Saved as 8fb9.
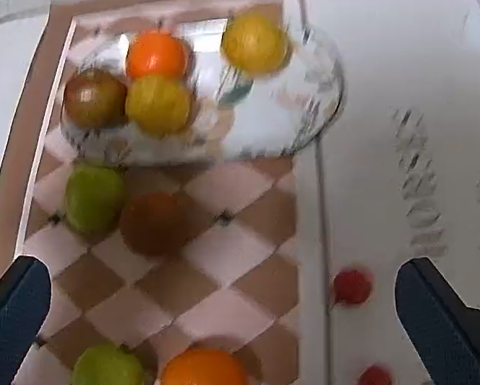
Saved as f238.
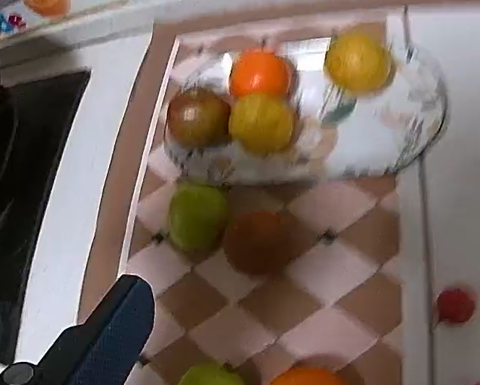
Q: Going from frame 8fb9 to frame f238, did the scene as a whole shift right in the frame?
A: yes
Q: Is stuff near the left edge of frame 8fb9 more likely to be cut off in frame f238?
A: no
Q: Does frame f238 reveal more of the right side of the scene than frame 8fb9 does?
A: no
